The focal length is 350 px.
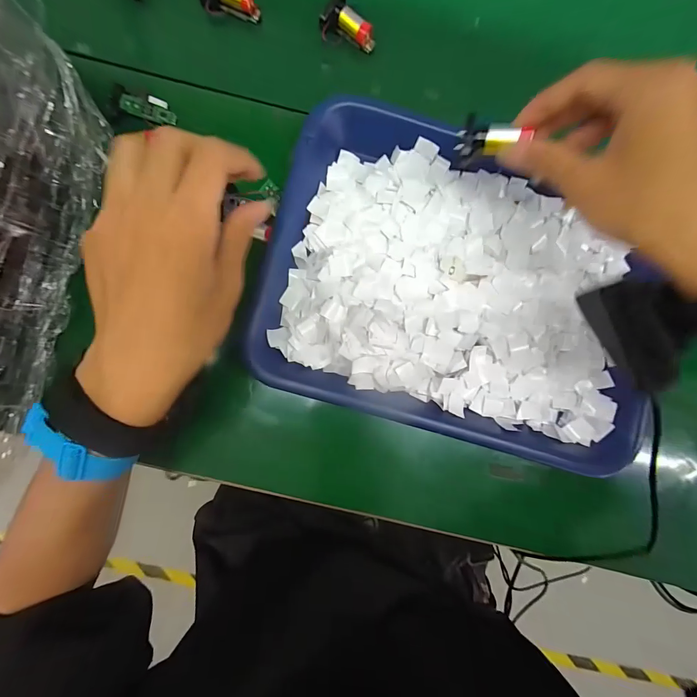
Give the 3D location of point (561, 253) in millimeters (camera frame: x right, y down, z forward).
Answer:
(190, -85, 314)

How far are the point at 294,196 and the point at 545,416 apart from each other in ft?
0.94

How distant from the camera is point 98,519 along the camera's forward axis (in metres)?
0.25

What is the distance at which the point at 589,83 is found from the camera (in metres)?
0.19

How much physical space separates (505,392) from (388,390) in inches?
3.95

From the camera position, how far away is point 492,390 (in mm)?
301

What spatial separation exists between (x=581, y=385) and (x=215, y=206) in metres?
0.32

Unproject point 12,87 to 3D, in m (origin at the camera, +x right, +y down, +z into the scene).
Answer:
(-0.199, -0.155, 0.208)

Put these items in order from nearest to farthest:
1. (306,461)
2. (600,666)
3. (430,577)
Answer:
1. (430,577)
2. (306,461)
3. (600,666)

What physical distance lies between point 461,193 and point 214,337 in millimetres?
250

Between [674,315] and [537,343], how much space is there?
11.9 cm

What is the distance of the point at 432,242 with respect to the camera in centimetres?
30.7

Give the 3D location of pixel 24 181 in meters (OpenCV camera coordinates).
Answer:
(-0.217, -0.112, 0.235)

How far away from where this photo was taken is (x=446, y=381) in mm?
295

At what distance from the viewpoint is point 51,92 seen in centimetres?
23.7

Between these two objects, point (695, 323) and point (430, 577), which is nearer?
point (695, 323)

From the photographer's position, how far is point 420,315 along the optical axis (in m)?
0.30

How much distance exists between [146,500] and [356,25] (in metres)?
0.63

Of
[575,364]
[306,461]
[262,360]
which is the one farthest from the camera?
[306,461]

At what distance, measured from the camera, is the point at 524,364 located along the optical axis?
0.30 m

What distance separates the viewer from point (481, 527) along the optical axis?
0.47m

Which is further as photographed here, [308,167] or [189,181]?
[308,167]

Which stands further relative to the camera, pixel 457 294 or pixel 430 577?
pixel 430 577
